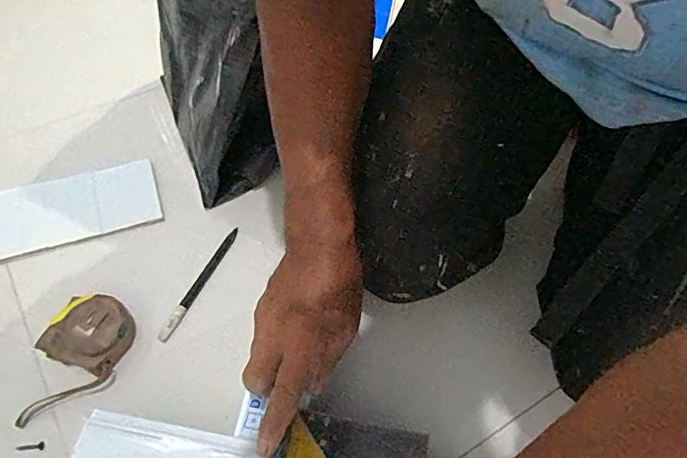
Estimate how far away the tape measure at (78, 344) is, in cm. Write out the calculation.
Edge pixels: (120, 301), (18, 428)
Real size across the line of sight ≈ 15.6 cm
Size in pixels = √((120 − 18)² + (428 − 301)²) = 163 px
Focal length ≈ 500 px
Distance = focal length × real size ÷ size in pixels = 500 × 15.6 ÷ 163 = 47.9 cm
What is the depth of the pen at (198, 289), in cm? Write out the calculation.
Edge pixels: (236, 227), (160, 341)
Real size across the line of sight ≈ 14.9 cm
Size in pixels = √((236 − 160)² + (341 − 227)²) = 137 px
Distance = focal length × real size ÷ size in pixels = 500 × 14.9 ÷ 137 = 54.4 cm
